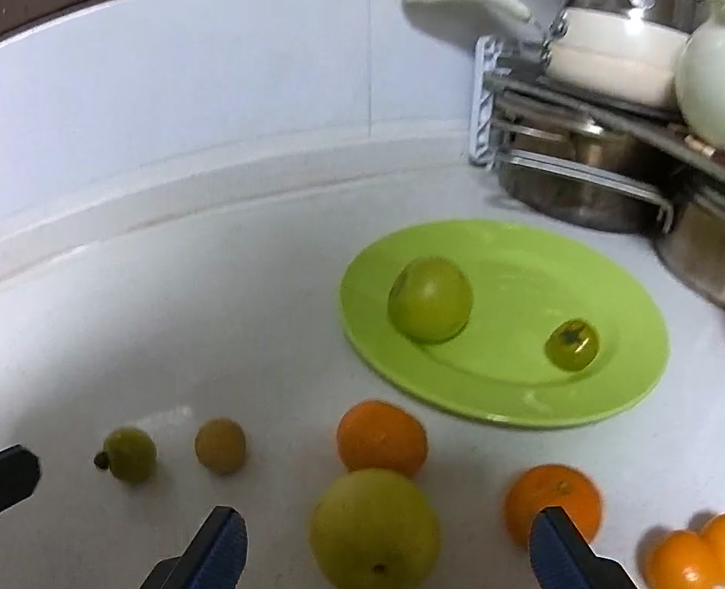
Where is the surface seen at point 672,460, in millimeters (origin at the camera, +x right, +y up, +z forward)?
(169, -83, 203)

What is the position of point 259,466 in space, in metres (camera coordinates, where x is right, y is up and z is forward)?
(-0.051, -0.083, 0.215)

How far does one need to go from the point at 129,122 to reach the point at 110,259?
0.140 m

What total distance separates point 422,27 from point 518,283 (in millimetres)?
324

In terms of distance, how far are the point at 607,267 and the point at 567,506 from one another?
0.231m

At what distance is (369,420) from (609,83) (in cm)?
36.7

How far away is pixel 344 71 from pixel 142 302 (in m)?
0.312

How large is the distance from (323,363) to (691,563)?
221 millimetres

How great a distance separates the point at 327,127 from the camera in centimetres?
49.8

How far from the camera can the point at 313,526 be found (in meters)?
0.154

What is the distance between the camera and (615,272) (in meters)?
0.323

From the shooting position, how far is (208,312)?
12.78 inches

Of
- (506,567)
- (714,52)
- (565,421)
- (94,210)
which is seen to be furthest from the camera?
(94,210)

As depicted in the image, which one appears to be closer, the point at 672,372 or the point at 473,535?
the point at 473,535

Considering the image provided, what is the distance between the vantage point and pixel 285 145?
19.11 inches

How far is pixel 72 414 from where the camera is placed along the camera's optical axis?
9.69 inches

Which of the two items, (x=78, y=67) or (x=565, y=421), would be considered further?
(x=78, y=67)

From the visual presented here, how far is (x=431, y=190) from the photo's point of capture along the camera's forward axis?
0.497 m

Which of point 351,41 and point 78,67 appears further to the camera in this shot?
point 351,41

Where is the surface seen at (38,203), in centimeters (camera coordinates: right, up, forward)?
(-34.0, 11.3, 40.8)

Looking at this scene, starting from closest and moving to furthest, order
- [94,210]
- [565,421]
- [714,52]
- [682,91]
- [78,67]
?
[565,421]
[714,52]
[682,91]
[78,67]
[94,210]

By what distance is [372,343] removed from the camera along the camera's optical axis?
26.0cm

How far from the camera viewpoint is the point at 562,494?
0.158 m
